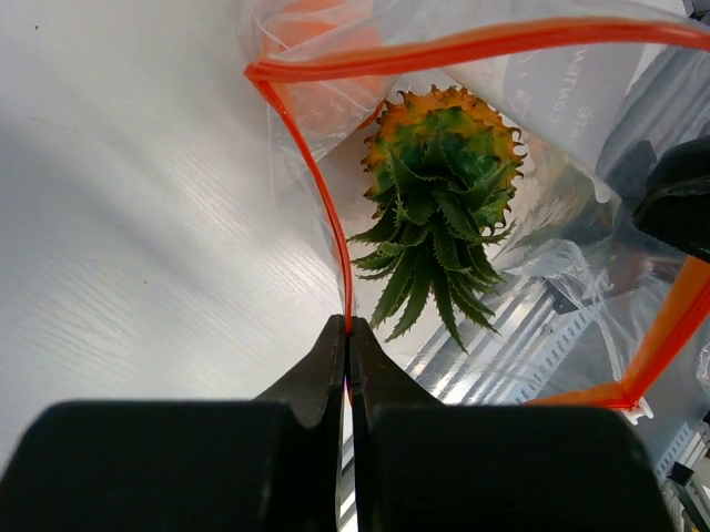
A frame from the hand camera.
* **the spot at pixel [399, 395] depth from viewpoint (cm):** 8.1
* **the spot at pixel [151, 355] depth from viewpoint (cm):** 28.9
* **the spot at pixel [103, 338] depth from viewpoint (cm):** 27.4
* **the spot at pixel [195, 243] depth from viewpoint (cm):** 28.8
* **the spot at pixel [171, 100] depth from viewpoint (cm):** 26.4
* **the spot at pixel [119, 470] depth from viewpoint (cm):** 3.0
